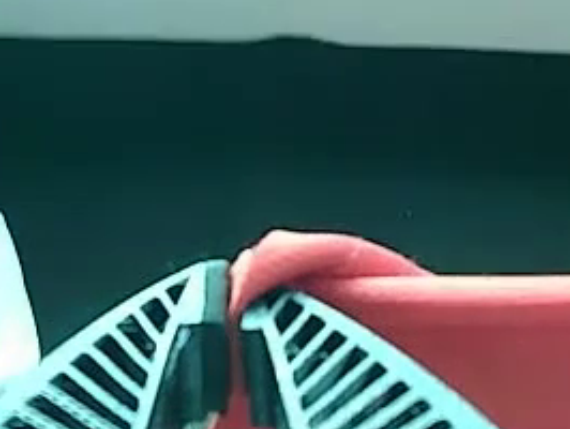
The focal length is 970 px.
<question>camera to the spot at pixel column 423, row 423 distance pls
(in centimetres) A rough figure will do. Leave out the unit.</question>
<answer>10</answer>
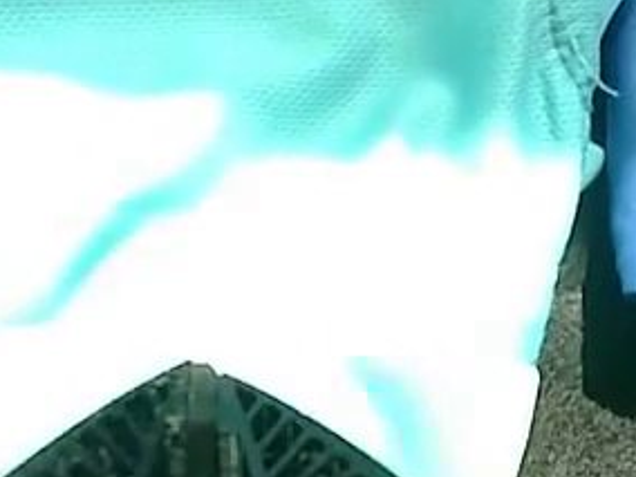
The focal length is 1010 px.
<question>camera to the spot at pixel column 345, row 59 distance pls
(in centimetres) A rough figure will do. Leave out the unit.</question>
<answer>19</answer>
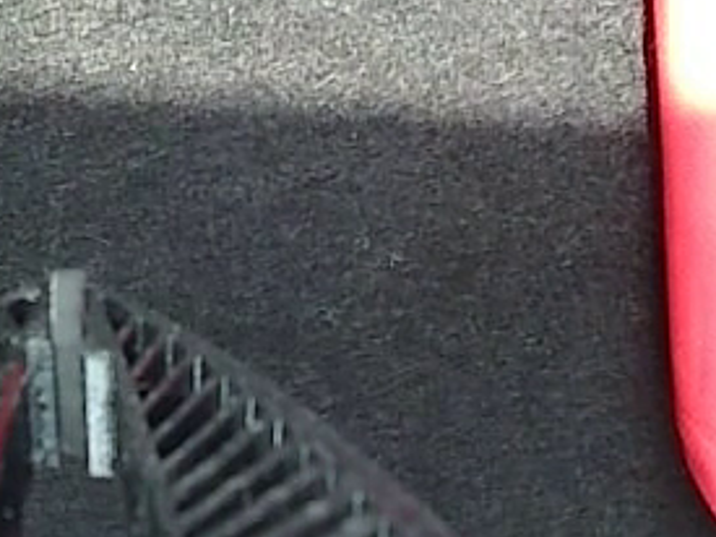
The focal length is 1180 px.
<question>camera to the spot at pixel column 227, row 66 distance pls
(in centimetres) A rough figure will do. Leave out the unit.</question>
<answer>20</answer>
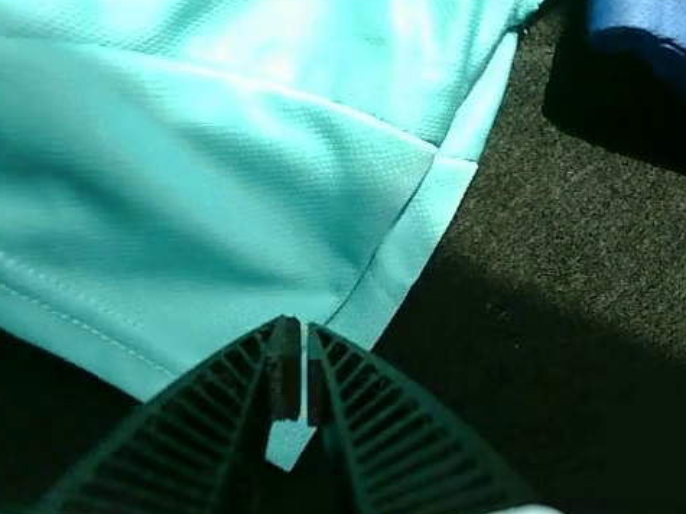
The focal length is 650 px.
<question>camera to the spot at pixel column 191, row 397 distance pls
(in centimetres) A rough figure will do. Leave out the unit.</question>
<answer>11</answer>
